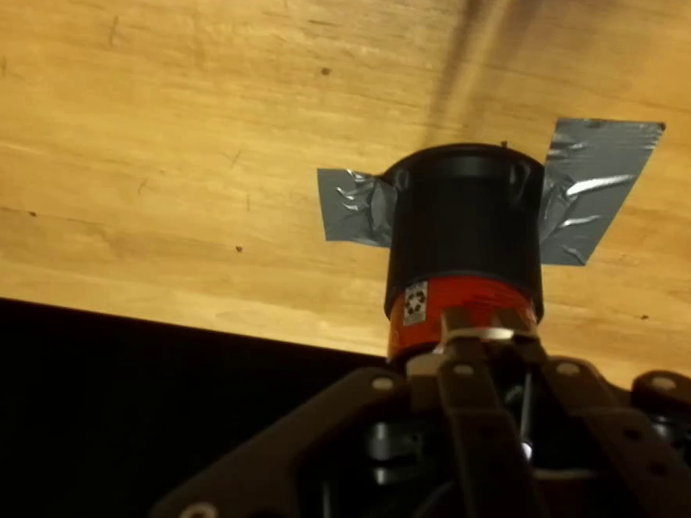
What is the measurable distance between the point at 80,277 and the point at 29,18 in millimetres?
250

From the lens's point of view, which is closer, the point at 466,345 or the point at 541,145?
the point at 466,345

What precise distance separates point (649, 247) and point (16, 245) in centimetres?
42.5

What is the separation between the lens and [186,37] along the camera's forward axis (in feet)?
0.80

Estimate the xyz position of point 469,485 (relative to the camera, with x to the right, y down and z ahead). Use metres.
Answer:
(0.018, 0.033, 0.083)

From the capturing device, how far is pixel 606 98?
0.798 ft

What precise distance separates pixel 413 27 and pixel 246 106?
0.09 m

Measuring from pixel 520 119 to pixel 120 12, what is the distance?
0.18 m

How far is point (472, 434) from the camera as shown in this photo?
0.311 ft

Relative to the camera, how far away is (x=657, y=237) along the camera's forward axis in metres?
0.32

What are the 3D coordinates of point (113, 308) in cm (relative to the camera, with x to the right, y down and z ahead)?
(-19.9, 4.3, 50.7)

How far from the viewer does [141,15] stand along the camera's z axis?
0.24 meters

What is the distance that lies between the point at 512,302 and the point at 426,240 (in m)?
0.05

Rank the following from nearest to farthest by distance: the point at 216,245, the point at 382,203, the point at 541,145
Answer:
1. the point at 541,145
2. the point at 382,203
3. the point at 216,245

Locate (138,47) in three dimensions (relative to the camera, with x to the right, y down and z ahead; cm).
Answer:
(-8.8, -9.1, 25.3)

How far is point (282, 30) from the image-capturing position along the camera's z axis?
0.775ft

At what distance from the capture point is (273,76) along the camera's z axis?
0.844 feet

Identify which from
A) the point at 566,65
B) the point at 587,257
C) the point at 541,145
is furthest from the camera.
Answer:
the point at 587,257

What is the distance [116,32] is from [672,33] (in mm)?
224

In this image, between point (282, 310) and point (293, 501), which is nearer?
point (293, 501)

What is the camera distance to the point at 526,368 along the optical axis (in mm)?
135

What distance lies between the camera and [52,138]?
314 millimetres

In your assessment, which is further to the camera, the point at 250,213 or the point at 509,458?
the point at 250,213
